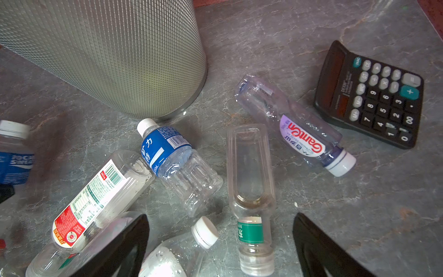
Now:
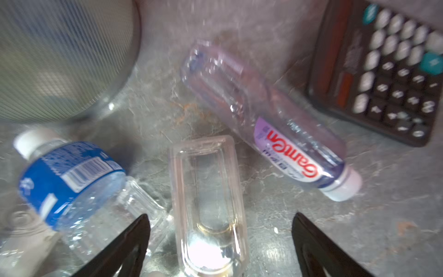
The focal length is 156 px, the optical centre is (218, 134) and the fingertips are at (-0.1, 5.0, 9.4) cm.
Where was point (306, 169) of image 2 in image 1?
[314, 146]
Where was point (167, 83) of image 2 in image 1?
[221, 101]
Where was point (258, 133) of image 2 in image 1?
[282, 124]
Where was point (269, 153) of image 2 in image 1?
[289, 138]
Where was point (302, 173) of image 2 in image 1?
[311, 149]
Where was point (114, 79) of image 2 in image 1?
[190, 96]
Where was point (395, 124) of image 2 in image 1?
[384, 130]
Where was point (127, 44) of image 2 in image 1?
[201, 76]
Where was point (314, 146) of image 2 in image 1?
[319, 133]
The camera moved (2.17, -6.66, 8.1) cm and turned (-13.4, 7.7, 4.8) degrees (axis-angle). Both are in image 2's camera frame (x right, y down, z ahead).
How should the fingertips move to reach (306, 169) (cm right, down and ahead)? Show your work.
In image 1: (314, 146)
Lens distortion: small
Corrected for the turn = (314, 146) rotated by (13.4, -7.7, -4.8) degrees = (287, 103)
Shift in y = 103 - 169 = -66 px
Pixels from centre = 103 - 134 = -31 px
Depth = (focal length * move down - pixels from centre * move ahead) / shift = (156 * (-6.66) - (-31) * 8.1) / (-66) = (-1038.96 - (-251.1)) / (-66) = -787.86 / (-66) = 11.9 cm
Right of the camera ~ 6.7 cm
Down from the camera ~ 2.5 cm
From the fingertips = (right, down, depth) - fingertips = (6.7, 2.5, 11.9) - (-0.1, 5.0, 9.4) = (6.8, -2.5, 2.5) cm
Between the fingers? no
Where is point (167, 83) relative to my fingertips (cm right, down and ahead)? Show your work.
In image 1: (221, 101)
Lens distortion: small
Corrected for the turn = (221, 101) rotated by (13.4, -7.7, -4.8) degrees = (195, 60)
Shift in x = 195 - 167 = 28 px
Pixels from centre = 195 - 218 = -23 px
Depth = (focal length * move right - pixels from centre * move ahead) / shift = (156 * 2.17 - (-23) * 8.1) / 28 = (338.52 - (-186.3)) / 28 = 524.82 / 28 = 18.7 cm
Right of the camera ~ -6.2 cm
Down from the camera ~ -5.7 cm
From the fingertips = (right, down, depth) - fingertips = (-6.2, -5.7, 18.7) - (-0.1, 5.0, 9.4) = (-6.1, -10.7, 9.3) cm
Between the fingers? no
